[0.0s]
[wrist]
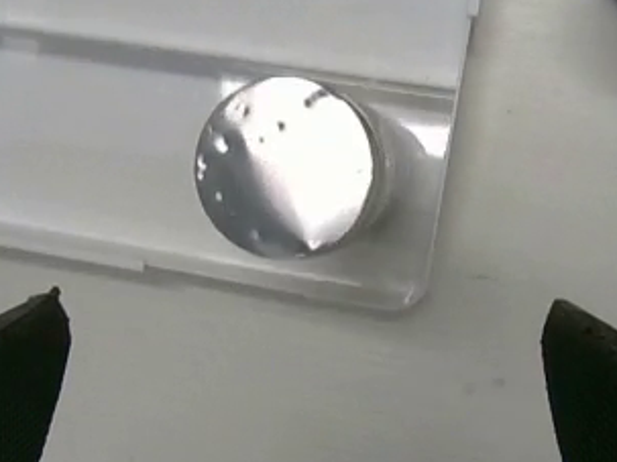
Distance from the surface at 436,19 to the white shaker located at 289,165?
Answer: around 17.0 centimeters
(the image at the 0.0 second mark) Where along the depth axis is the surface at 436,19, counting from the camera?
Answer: around 37.9 centimeters
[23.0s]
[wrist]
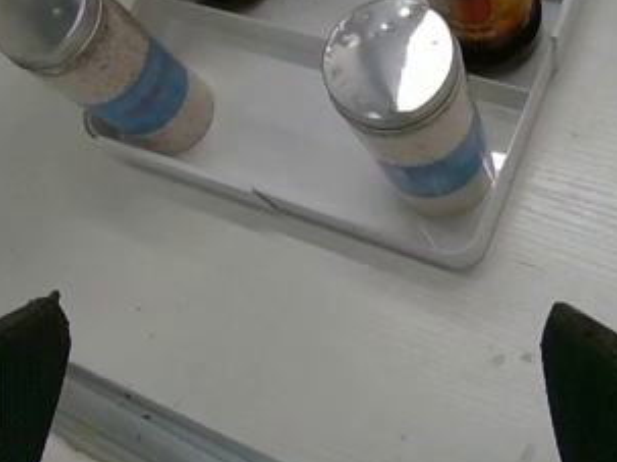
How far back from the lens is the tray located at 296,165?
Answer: around 50.1 centimeters
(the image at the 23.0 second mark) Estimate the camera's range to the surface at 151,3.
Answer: around 53.8 centimeters
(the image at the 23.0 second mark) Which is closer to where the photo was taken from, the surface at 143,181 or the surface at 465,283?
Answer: the surface at 465,283
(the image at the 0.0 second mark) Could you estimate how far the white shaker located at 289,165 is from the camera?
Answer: around 24.6 centimeters
